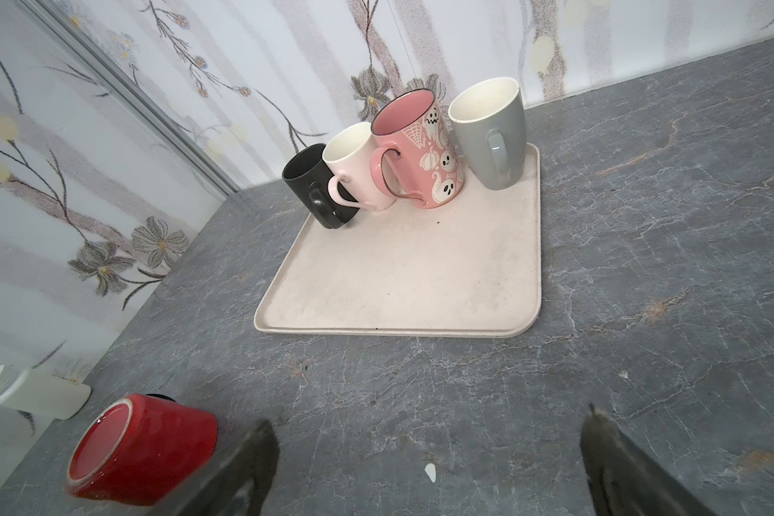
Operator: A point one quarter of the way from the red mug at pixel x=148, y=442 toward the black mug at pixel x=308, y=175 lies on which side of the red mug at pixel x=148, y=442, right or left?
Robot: right
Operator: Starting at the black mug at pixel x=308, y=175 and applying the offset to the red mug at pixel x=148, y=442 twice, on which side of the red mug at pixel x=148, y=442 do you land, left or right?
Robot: left
